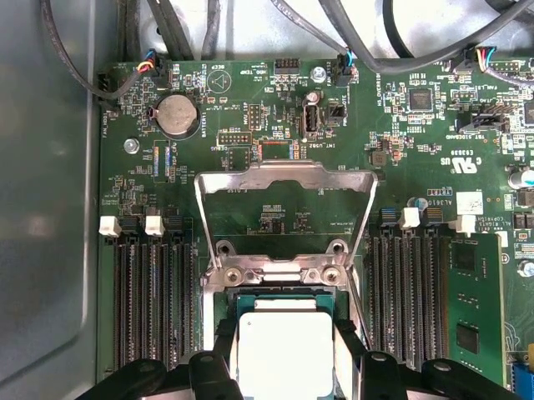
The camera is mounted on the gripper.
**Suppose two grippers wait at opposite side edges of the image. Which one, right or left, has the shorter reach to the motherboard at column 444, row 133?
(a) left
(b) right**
b

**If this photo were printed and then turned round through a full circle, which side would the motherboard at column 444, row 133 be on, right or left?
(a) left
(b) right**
b

